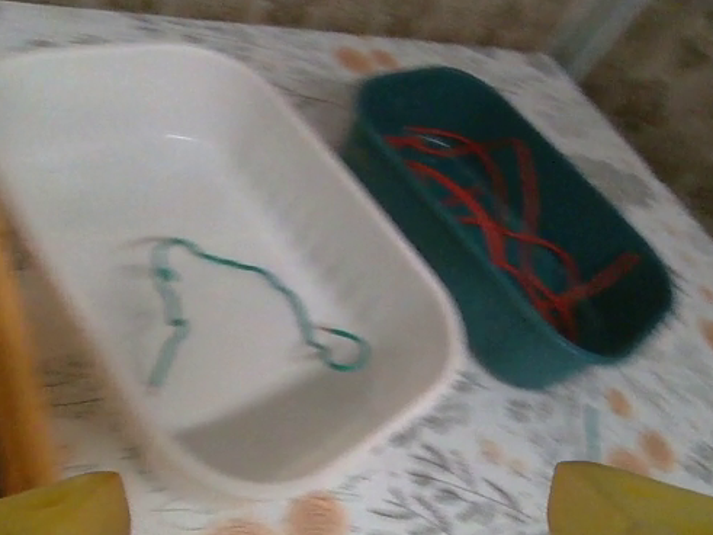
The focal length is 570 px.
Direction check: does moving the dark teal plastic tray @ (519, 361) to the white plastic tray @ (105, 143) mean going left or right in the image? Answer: Left.
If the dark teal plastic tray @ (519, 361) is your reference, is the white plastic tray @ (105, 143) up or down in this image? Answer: Up.
